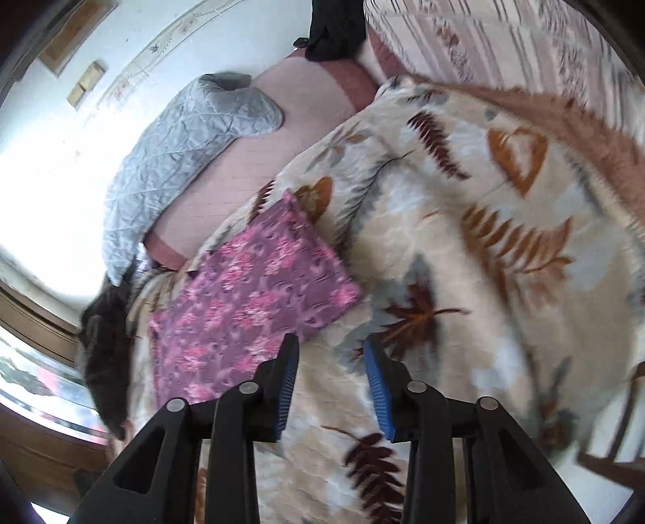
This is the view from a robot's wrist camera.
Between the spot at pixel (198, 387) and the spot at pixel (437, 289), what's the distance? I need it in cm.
39.4 centimetres

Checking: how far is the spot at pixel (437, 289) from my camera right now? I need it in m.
0.249 metres

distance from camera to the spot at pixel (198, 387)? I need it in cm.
35.2 centimetres

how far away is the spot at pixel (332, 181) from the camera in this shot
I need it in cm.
41.8 centimetres

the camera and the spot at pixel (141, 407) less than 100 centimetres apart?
Yep

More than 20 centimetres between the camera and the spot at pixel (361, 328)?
Yep

